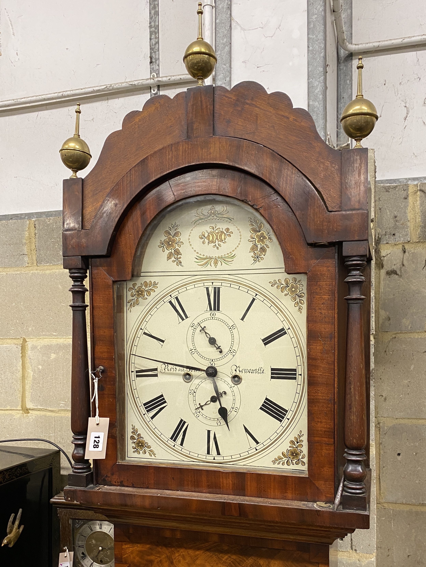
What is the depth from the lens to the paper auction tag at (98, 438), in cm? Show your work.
Edges: (99, 417), (94, 458)
True span across the line of sight ≈ 7.1 cm
Span in pixels = sqrt((99 - 94)^2 + (458 - 417)^2) = 41 px
Focal length ≈ 490 px
Distance from the camera = focal length * true span / span in pixels = 490 * 7.1 / 41 = 84.9 cm
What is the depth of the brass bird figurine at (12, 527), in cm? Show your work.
Edges: (21, 508), (9, 547)
True span across the line of sight ≈ 10.3 cm
Span in pixels = sqrt((21 - 9)^2 + (547 - 508)^2) = 41 px
Distance from the camera = focal length * true span / span in pixels = 490 * 10.3 / 41 = 123.1 cm
